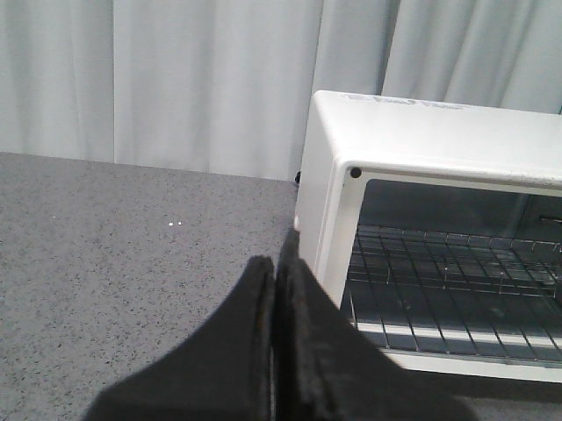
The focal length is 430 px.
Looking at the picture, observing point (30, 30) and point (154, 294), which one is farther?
point (30, 30)

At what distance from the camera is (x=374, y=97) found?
482 millimetres

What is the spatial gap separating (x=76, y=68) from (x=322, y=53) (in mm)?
374

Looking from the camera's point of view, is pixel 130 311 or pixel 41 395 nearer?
pixel 41 395

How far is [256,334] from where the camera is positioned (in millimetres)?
78

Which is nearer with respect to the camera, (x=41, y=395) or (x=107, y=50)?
(x=41, y=395)

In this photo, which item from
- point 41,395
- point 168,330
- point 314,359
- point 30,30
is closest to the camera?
point 314,359

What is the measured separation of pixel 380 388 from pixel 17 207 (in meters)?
0.63

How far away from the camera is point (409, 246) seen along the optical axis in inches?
20.18

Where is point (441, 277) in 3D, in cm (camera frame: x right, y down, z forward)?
(17.7, 9.6, 48.2)

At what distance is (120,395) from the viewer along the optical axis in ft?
0.18

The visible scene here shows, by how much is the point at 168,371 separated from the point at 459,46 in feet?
2.30

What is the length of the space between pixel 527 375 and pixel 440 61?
1.535ft

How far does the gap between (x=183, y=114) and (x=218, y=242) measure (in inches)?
9.84

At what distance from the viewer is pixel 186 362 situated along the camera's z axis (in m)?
0.07

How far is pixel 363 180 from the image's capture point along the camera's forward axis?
1.029 feet

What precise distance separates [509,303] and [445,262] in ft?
0.25

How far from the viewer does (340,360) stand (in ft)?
0.23

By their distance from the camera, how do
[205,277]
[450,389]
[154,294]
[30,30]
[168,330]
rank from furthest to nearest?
1. [30,30]
2. [205,277]
3. [154,294]
4. [168,330]
5. [450,389]

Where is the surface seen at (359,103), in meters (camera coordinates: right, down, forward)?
(0.082, -0.092, 0.452)

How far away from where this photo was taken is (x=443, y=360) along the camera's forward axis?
35.9 centimetres

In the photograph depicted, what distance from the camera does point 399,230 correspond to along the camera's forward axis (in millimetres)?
522

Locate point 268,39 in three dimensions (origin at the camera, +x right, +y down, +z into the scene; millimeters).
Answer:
(-20, -227, 649)
